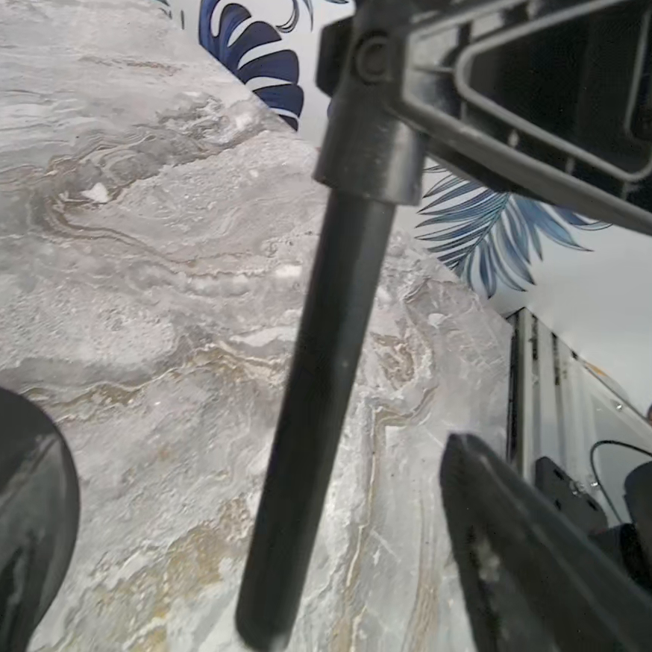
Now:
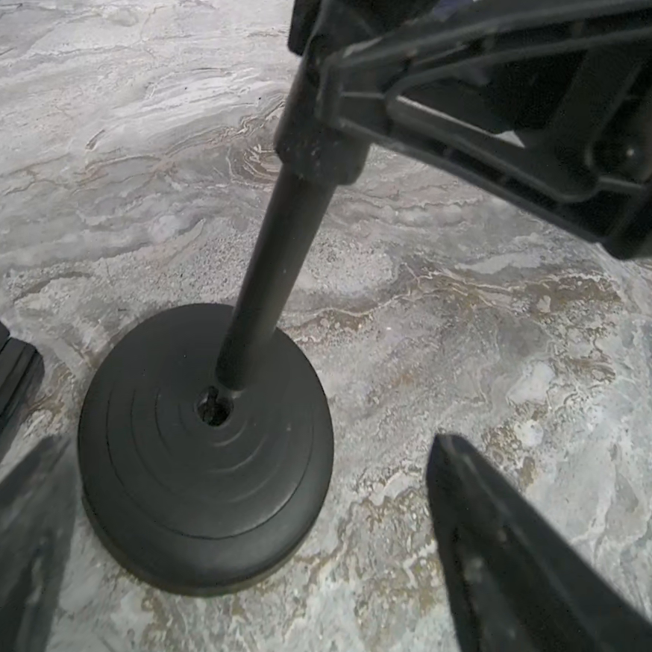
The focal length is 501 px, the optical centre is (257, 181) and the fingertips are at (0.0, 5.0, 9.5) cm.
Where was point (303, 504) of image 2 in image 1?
[33, 601]
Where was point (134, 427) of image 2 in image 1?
out of view
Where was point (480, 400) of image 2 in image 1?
[224, 473]
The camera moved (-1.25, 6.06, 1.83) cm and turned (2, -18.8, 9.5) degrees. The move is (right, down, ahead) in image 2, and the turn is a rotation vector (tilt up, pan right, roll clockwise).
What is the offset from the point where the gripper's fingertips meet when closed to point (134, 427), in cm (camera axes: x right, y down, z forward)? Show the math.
Same point in image 1: out of view, so can't triangulate
Estimated depth ≈ 21.2 cm
Right of the camera ≈ -5.2 cm
Down from the camera ≈ 9.8 cm
Offset = (right, down, depth) - fingertips = (-5.2, 9.8, 21.2) - (0.0, 5.0, 9.5) = (-5.2, 4.8, 11.7) cm
Between the fingers? no
